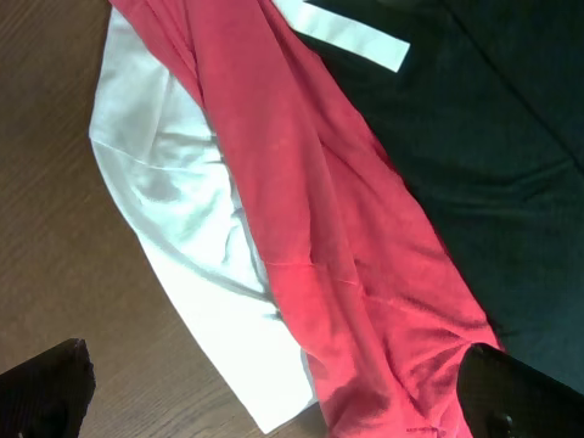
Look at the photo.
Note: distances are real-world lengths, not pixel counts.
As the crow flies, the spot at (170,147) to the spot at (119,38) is 68 millimeters.
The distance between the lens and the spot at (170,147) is 230 millimeters.
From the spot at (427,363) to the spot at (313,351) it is 66 millimeters.
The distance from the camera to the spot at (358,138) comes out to 219 millimeters.
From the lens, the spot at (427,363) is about 232 millimeters away.
